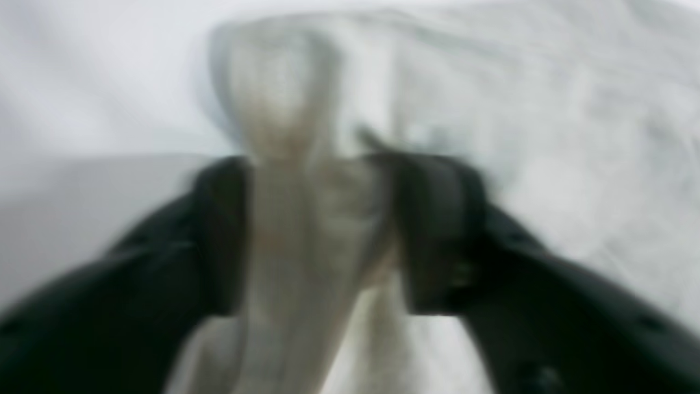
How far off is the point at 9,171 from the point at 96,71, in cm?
Around 4.4 cm
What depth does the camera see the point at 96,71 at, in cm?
Around 12.4 cm
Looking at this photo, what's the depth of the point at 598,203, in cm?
Around 12.5 cm
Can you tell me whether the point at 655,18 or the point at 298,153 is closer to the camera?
The point at 298,153
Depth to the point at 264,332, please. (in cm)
Around 11.3 cm
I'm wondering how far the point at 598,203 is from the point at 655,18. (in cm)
Around 7.4 cm
